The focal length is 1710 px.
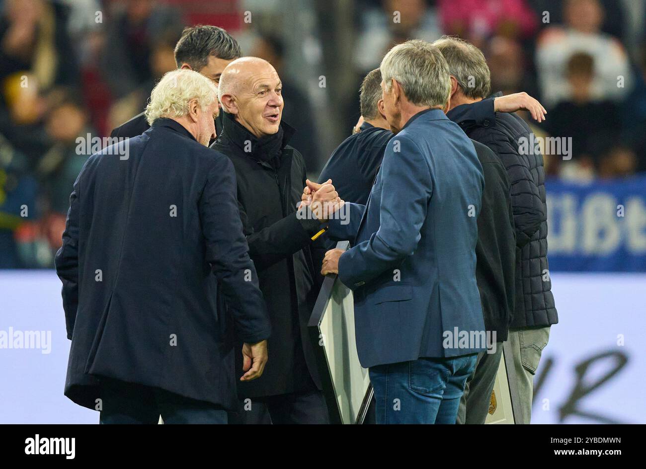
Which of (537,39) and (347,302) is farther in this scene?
(537,39)

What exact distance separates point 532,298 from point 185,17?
28.0 feet

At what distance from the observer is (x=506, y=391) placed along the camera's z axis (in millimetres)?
5539

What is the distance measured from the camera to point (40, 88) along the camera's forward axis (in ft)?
44.7

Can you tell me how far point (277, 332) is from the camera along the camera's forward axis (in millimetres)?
5168

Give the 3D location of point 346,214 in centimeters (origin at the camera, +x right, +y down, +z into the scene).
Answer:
(7, -6, 491)

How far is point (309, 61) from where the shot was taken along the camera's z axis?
1399 cm

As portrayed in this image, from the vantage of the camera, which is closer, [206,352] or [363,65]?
[206,352]

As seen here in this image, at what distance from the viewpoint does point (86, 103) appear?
13.6 metres

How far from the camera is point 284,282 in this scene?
17.2 ft

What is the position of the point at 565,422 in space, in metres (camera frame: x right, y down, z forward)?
(0.98, 0.76, 6.95)

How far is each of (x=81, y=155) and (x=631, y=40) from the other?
4.40 meters

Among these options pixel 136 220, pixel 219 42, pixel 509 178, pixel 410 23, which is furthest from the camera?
pixel 410 23

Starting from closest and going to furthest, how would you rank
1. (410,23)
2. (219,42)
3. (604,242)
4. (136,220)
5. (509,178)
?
(136,220)
(509,178)
(219,42)
(604,242)
(410,23)

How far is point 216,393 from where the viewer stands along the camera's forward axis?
4480 mm

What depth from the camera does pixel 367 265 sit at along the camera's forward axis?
4277 mm

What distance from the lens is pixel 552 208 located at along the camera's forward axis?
459 inches

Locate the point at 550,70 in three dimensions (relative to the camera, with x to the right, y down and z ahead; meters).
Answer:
(1.78, -1.28, 13.38)

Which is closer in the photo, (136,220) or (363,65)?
(136,220)

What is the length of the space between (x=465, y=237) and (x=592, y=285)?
6.03m

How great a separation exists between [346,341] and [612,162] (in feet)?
25.4

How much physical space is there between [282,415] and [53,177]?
784cm

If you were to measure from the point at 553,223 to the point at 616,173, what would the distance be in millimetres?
1372
